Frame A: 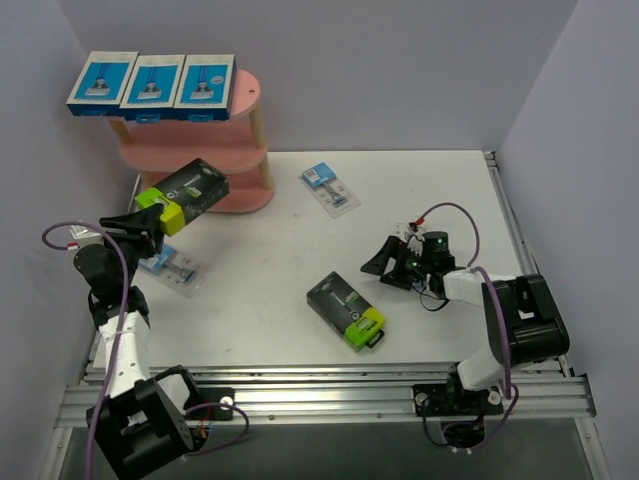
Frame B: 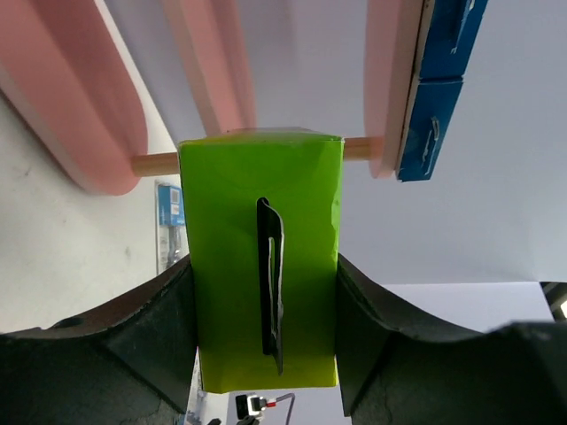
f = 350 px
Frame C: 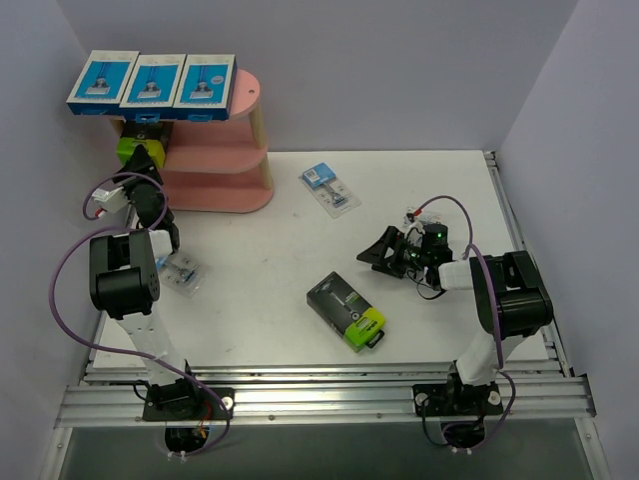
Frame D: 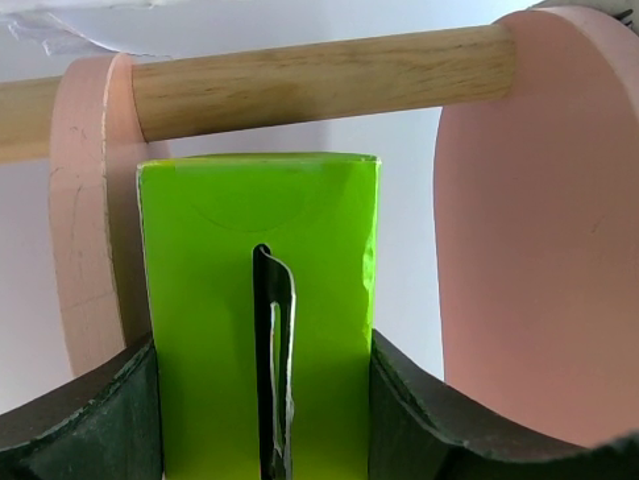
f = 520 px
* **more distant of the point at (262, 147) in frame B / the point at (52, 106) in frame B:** the point at (52, 106) in frame B
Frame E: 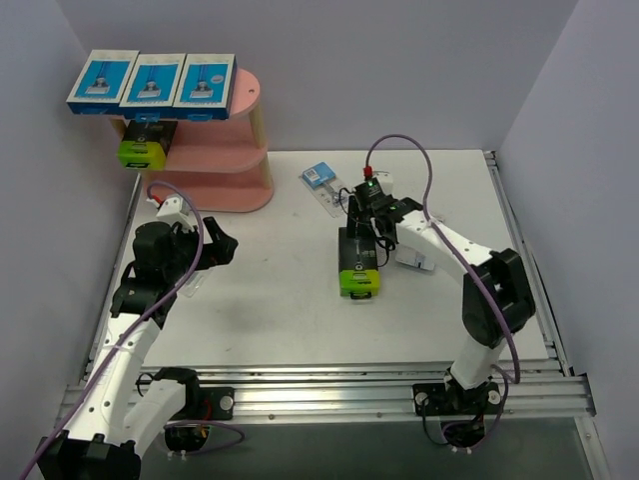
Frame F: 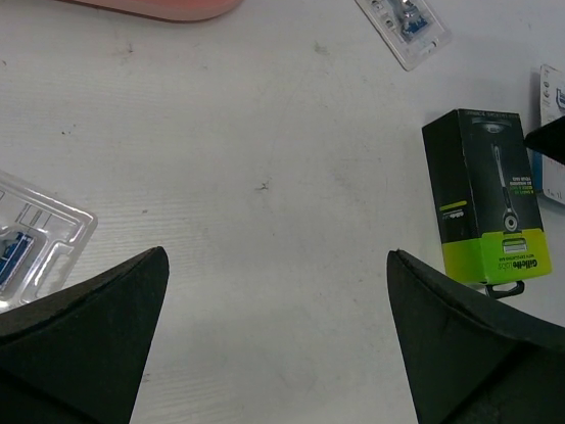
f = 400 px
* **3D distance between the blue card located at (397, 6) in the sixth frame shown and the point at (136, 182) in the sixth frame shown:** 37 cm
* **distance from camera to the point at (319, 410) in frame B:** 95 cm
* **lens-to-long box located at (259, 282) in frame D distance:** 11 cm
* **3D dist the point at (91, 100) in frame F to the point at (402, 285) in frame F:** 31 cm
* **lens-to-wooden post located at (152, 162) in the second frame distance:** 47 cm
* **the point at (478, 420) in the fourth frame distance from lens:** 8 cm
